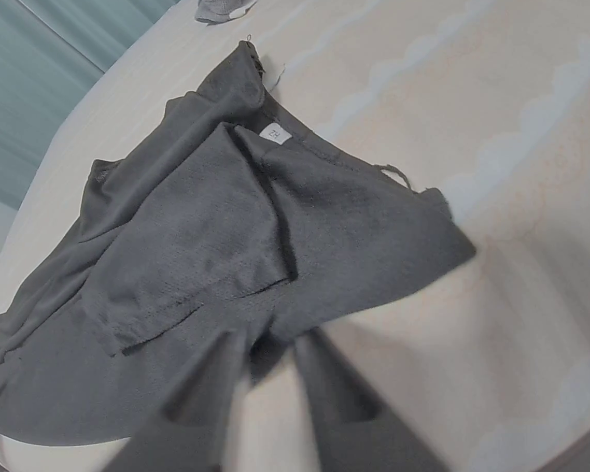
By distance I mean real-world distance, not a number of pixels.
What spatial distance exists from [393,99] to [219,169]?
0.308ft

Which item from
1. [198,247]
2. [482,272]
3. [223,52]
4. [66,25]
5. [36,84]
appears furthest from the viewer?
[36,84]

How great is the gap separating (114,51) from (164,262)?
5.528 ft

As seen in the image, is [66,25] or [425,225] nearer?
[425,225]

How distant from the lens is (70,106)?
3.995 ft

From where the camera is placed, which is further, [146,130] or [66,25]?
[66,25]

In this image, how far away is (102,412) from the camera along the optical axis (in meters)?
0.113

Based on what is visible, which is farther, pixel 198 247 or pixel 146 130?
pixel 146 130

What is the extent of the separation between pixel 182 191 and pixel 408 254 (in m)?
0.108

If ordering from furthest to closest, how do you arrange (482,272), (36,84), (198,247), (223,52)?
(36,84) → (223,52) → (198,247) → (482,272)

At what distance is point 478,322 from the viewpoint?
0.074 metres

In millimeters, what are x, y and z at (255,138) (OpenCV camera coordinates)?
(-18, -46, 120)

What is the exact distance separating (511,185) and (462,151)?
0.077 ft

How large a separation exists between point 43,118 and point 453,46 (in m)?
2.143

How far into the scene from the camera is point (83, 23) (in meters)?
0.869

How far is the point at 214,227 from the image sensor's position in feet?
0.397

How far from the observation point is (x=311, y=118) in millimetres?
143

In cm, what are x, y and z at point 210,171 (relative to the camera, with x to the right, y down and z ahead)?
(-4.1, -3.0, 12.2)

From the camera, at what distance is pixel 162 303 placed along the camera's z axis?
11.7 cm

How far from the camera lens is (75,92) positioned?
1160 mm

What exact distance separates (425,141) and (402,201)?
0.122 feet

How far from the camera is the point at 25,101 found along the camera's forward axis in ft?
3.425

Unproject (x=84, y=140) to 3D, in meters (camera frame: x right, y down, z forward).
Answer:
(-0.454, -0.190, 0.446)
